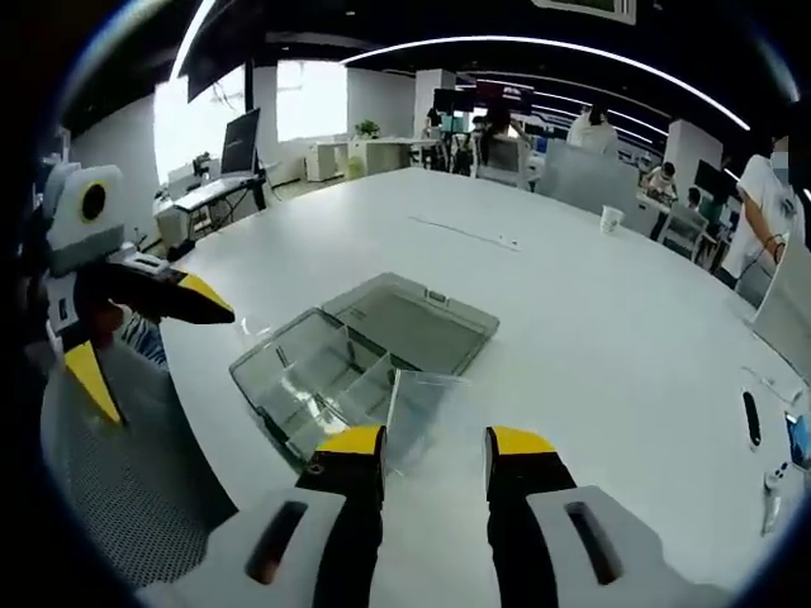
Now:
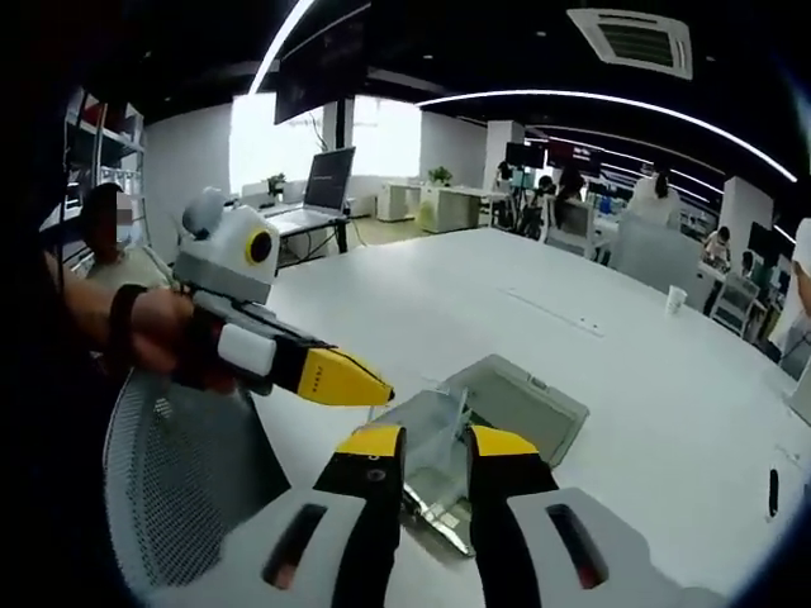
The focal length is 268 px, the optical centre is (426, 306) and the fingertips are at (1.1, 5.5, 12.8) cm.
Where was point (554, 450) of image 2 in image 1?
[456, 364]
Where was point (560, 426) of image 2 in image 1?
[466, 340]
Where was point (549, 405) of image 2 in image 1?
[451, 320]
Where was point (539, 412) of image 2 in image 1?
[442, 328]
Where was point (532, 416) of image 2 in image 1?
[434, 333]
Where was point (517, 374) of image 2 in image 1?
[413, 289]
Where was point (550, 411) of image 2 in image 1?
[454, 326]
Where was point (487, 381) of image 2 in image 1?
[380, 301]
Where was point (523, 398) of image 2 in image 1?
[424, 315]
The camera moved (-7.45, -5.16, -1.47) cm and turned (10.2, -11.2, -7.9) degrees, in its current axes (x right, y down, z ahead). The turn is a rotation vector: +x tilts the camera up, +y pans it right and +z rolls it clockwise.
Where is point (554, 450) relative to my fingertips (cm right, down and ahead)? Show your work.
Match in image 1: (456, 364)
Lens distortion: too large to triangulate
Depth ≈ 23.2 cm
Right of the camera ≈ 13.6 cm
Down from the camera ≈ 15.3 cm
From the fingertips = (right, down, depth) − fingertips = (13.6, 15.3, 23.2) − (1.1, 5.5, 12.8) = (12.5, 9.8, 10.4) cm
Is that point where the fingertips would close? no
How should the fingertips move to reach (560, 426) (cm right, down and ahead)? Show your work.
Match in image 1: (466, 340)
Lens distortion: too large to triangulate
Depth ≈ 26.5 cm
Right of the camera ≈ 15.8 cm
Down from the camera ≈ 14.1 cm
From the fingertips = (right, down, depth) − fingertips = (15.8, 14.1, 26.5) − (1.1, 5.5, 12.8) = (14.7, 8.6, 13.7) cm
Is that point where the fingertips would close? no
